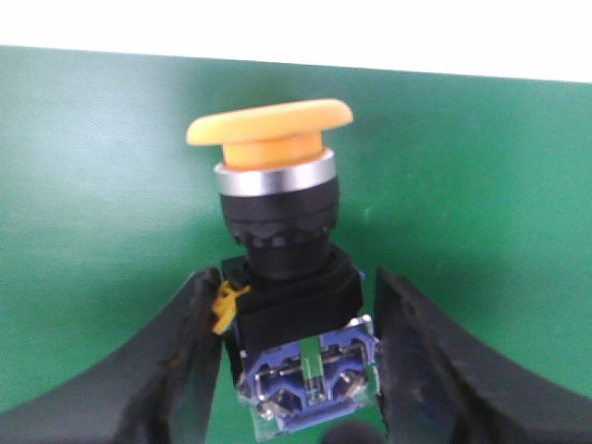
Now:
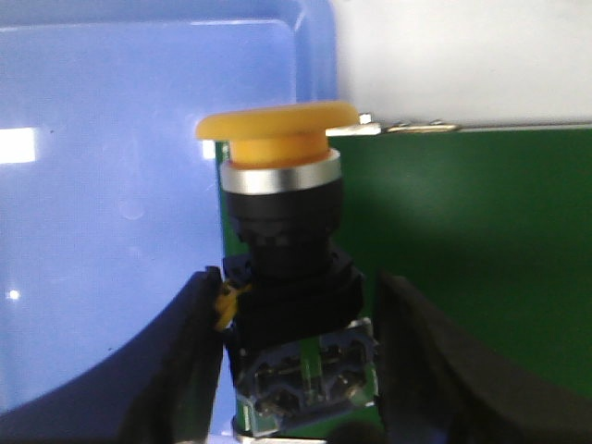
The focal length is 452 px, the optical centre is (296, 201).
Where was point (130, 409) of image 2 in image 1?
on the gripper
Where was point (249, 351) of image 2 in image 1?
moved
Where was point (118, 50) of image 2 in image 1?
out of view
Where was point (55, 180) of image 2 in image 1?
out of view
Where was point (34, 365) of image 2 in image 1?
out of view
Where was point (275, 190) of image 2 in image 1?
moved
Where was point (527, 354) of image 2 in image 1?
out of view
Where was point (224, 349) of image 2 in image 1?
on the gripper
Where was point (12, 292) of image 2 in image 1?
out of view
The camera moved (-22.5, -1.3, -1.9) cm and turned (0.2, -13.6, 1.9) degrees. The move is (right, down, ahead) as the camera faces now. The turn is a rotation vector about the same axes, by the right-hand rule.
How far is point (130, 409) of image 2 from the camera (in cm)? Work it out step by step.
Match in image 1: it moves with the camera, so can't triangulate
Estimated depth ~ 6.3 cm
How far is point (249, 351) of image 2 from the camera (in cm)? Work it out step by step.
Match in image 1: it moved, so can't triangulate
Estimated depth ~ 10.9 cm
